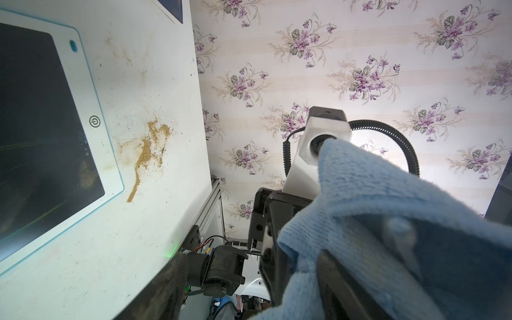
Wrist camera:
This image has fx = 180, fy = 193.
How much further along its pointing direction must the tool tip go to reach the level of the white tablet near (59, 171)?
Answer:
9.7 cm
How far apart sideways are the gripper tips and the white tablet, and in what direction?
Answer:
left: 20.0 cm
